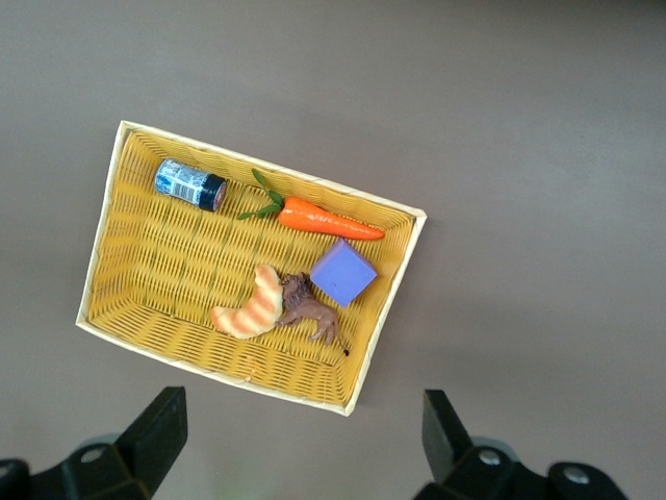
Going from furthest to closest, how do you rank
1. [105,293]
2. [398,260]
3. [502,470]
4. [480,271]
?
1. [480,271]
2. [105,293]
3. [398,260]
4. [502,470]

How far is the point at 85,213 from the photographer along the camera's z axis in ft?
1.866

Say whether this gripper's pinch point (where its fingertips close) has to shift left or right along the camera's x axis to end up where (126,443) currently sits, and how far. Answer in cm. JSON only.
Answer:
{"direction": "left", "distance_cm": 4.9}

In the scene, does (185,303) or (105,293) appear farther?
(185,303)

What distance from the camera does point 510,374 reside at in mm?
592

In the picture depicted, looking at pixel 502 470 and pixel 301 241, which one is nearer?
pixel 502 470

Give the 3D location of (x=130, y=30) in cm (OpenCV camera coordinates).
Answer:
(-27.2, -29.3, 52.9)

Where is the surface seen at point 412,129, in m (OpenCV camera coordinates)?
(0.104, -0.164, 0.542)

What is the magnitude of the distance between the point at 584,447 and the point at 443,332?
28.6 cm

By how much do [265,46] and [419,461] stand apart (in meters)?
0.643

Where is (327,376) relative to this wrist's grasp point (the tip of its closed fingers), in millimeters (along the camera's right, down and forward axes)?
(-1, 110, 382)

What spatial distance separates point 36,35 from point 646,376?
979mm

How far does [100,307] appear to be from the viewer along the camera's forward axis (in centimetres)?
51.4

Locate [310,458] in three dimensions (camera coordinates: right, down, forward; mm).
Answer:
(-39, 322, 623)

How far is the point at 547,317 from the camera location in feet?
1.895

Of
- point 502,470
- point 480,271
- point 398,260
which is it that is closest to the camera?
point 502,470

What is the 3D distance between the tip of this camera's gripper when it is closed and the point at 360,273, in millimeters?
344

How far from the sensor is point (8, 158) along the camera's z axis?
55.8 cm

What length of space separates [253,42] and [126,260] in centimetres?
34.0

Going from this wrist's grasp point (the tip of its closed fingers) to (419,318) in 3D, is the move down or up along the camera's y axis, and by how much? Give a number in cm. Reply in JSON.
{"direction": "down", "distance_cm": 3.6}

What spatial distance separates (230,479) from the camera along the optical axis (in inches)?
24.90

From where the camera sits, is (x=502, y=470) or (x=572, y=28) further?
(x=572, y=28)

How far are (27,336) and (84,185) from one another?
0.820 feet

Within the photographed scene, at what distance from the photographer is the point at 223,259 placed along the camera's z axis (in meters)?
0.567

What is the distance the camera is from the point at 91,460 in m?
0.102

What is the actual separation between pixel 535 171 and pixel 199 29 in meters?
0.489

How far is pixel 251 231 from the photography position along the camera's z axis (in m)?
0.561
